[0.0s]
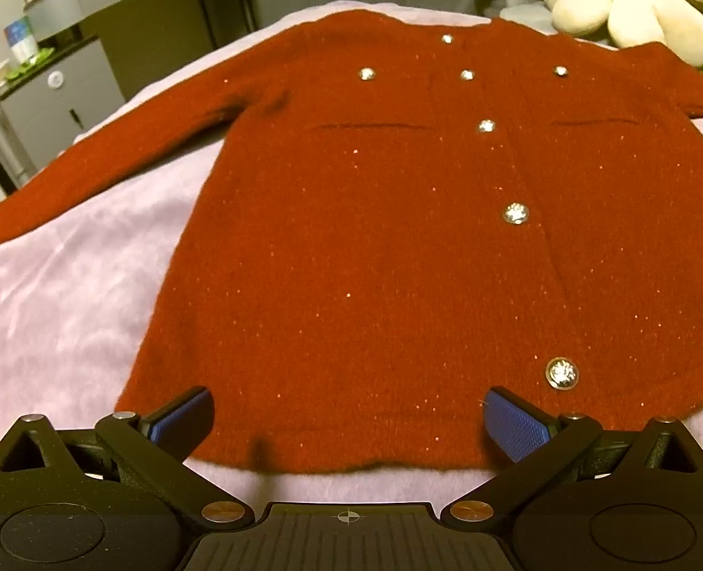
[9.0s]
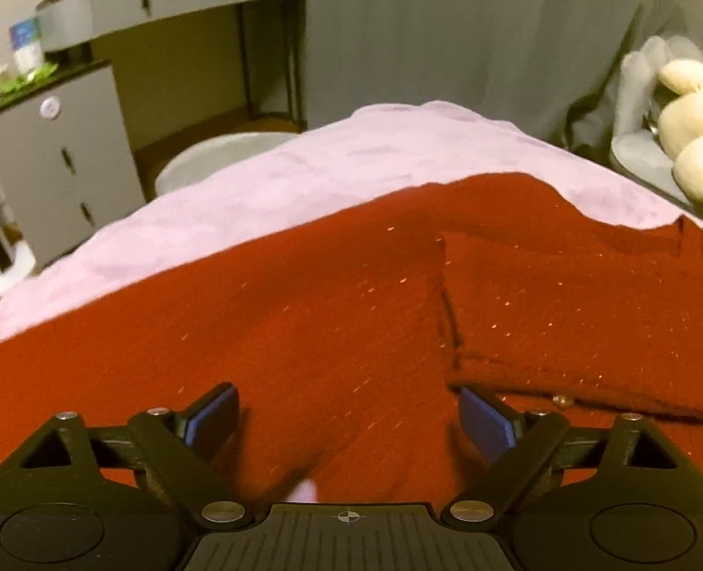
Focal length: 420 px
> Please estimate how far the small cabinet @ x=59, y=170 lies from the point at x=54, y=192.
6.4 cm.
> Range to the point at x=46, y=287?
25.9 cm.
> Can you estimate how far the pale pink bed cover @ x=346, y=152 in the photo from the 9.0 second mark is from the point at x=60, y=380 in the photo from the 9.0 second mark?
32.3 cm.
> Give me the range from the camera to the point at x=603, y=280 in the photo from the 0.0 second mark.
20.7 cm.
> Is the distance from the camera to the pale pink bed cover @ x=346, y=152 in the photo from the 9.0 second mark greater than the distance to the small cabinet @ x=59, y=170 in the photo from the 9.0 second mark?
No.
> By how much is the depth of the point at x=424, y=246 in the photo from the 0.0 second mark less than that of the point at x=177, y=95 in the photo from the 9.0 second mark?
120.8 cm.
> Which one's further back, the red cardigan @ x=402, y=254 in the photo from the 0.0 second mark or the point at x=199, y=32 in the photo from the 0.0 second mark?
The point at x=199, y=32 in the photo from the 0.0 second mark.
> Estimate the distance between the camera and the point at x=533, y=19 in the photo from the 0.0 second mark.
79.1 cm.
